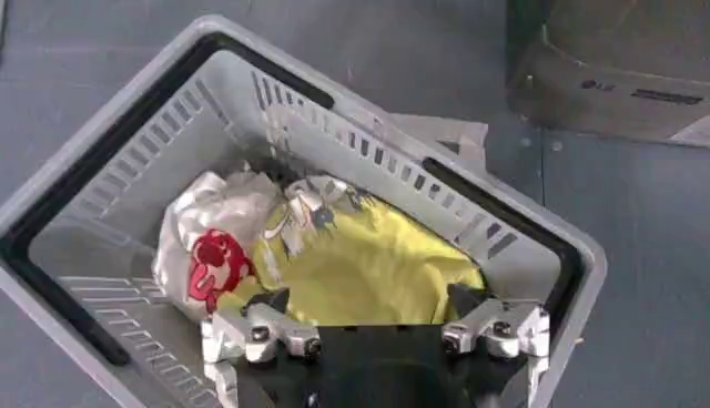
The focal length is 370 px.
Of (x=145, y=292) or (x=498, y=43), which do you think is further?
(x=498, y=43)

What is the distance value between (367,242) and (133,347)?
24.9 centimetres

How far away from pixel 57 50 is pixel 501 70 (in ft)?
2.78

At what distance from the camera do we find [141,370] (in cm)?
30.6

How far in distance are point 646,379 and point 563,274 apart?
0.34m

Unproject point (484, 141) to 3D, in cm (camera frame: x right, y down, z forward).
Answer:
(21.4, -11.2, 60.9)

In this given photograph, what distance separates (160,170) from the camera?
430mm

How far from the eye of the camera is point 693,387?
0.47 m

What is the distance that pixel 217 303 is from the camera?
422 millimetres

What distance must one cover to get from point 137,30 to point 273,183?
502 mm

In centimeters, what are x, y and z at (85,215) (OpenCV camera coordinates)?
(-28.6, 0.7, 38.5)

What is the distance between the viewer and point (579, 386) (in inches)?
18.84

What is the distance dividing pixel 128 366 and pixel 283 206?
218mm

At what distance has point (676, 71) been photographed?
0.46 m

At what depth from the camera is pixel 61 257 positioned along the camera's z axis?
0.37 meters

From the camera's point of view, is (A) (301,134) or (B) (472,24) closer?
(A) (301,134)

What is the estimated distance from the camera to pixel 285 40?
0.70 meters

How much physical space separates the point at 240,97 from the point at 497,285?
366 mm

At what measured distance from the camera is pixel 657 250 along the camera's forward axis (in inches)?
21.19

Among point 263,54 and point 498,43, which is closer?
point 263,54

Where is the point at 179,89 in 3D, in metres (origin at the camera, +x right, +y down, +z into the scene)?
(-0.188, -0.127, 0.387)
